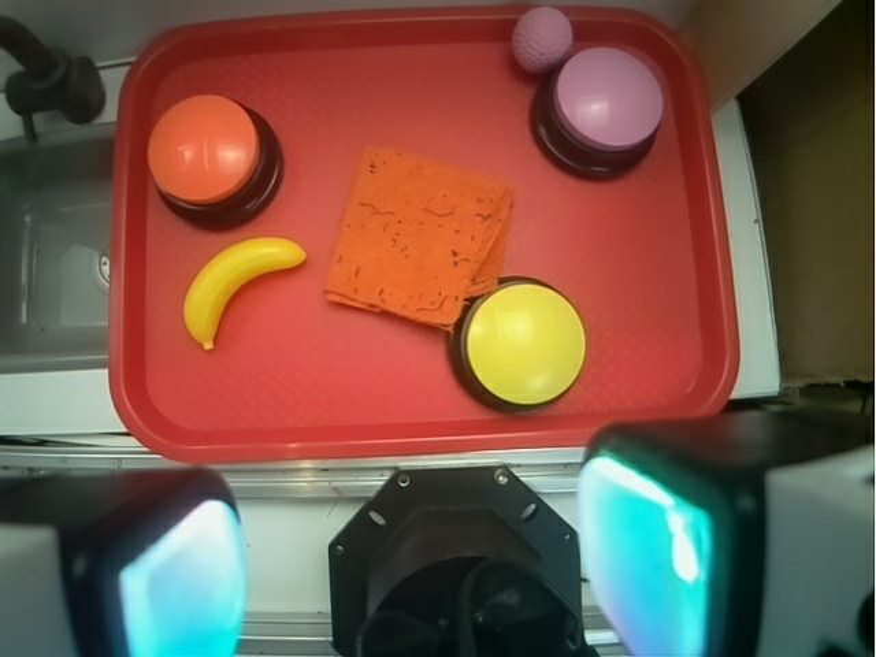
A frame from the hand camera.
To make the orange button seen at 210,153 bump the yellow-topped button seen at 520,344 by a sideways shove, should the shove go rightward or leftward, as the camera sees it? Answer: rightward
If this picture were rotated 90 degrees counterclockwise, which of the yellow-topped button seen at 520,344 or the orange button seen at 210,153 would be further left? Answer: the orange button
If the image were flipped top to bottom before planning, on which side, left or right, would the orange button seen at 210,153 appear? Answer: left
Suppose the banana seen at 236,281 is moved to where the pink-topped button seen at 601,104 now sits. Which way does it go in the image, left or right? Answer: right
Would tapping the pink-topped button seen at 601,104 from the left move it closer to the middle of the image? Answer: no
